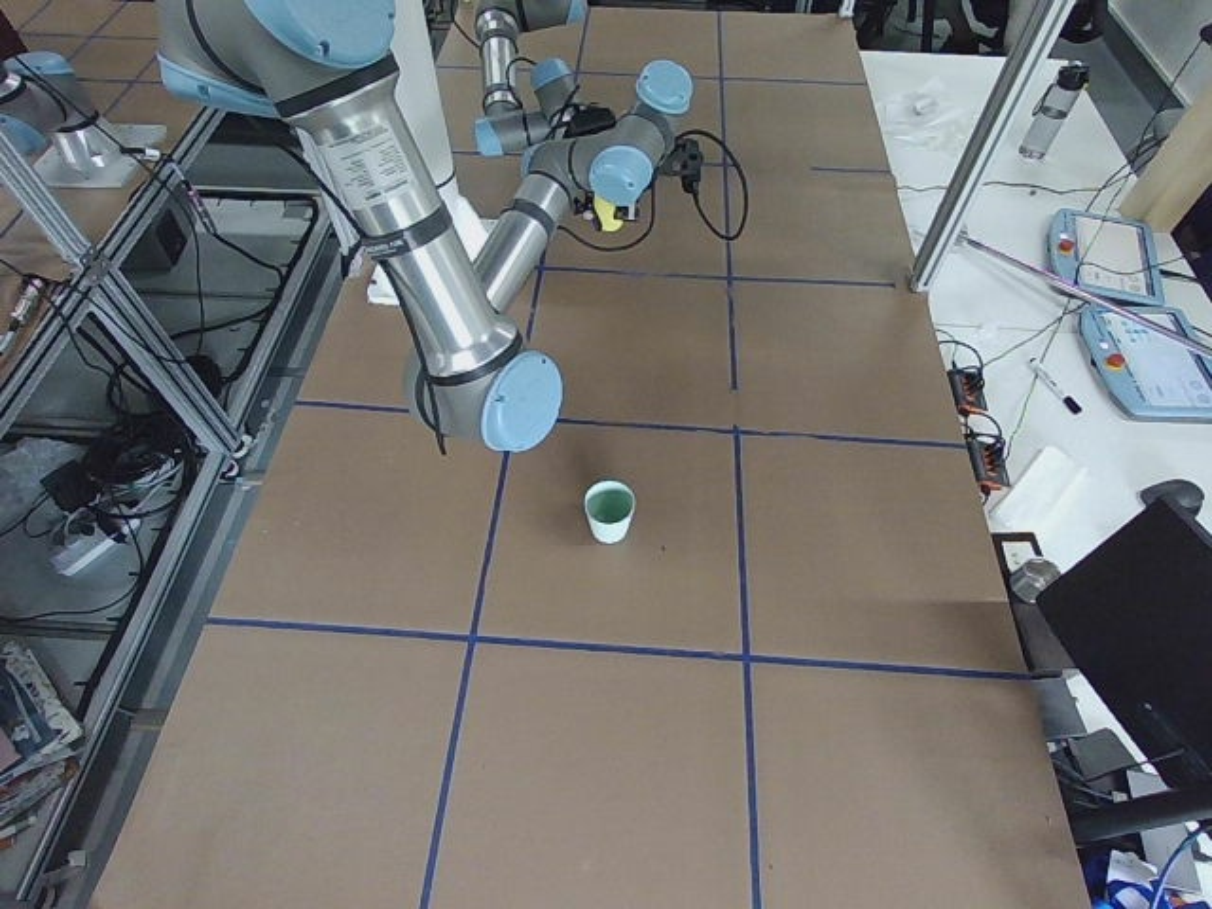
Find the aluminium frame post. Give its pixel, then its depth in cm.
(1040, 33), 101.6 cm
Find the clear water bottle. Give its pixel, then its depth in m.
(1057, 101), 1.810 m
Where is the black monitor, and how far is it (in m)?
(1129, 622), 0.841 m
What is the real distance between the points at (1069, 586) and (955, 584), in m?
0.165
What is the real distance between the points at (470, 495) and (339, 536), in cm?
21.5
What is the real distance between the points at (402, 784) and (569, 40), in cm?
199.6
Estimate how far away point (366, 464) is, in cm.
120.0
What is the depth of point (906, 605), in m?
1.055
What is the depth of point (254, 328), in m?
2.371
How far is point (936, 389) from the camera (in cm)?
129.6
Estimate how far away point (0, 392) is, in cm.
133.9
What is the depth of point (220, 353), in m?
2.304
